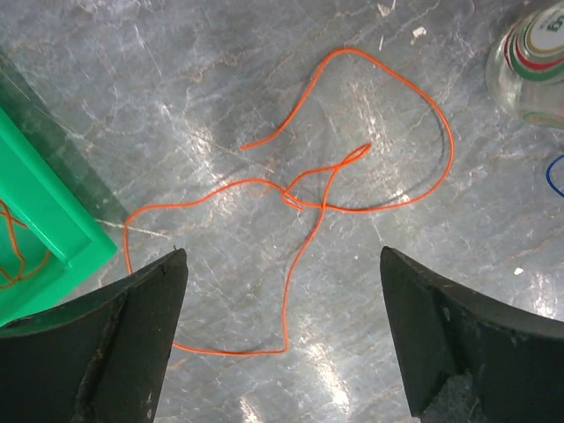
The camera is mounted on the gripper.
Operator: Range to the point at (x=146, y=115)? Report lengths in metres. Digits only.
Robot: 0.215
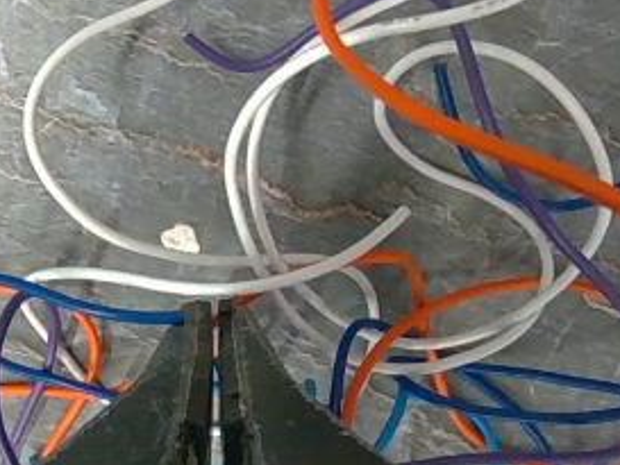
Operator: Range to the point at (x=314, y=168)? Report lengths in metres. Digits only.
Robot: 0.158
